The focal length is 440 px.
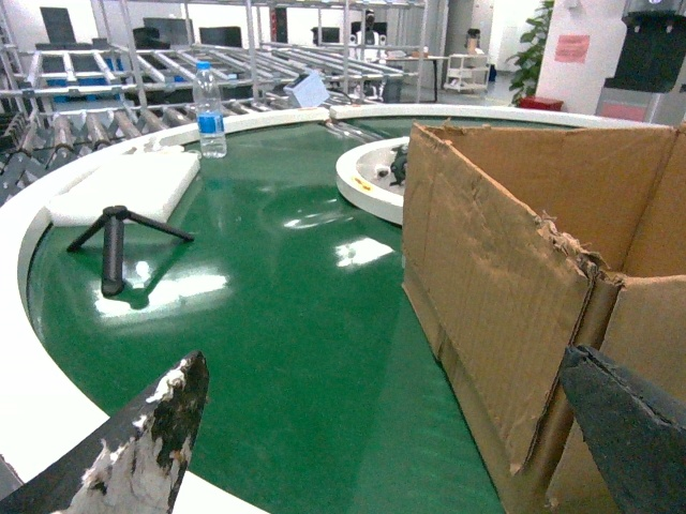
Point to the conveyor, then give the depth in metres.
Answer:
(291,321), 0.486 metres

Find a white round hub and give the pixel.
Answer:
[371, 177]

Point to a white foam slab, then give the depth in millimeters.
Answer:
[129, 183], 794 millimeters

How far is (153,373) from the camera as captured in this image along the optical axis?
414 mm

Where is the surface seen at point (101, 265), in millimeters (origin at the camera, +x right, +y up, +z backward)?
(-353, 4, -596)

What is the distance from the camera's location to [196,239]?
67.1 cm

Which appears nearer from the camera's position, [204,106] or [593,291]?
[593,291]

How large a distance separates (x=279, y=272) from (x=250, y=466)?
299 millimetres

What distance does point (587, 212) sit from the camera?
52.2cm

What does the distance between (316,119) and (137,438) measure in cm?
153.1

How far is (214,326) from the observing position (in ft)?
1.575

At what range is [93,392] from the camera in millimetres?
390

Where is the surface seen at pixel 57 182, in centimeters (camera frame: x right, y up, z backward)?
(-54.3, 15.6, -77.9)

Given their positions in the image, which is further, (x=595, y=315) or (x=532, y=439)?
(x=532, y=439)

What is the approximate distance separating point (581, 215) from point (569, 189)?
0.044 m

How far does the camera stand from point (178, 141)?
3.786 feet

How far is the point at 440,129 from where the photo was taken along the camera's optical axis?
1.488ft

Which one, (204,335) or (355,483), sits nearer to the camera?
(355,483)

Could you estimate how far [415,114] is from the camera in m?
1.607

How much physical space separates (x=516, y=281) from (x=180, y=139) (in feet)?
3.690
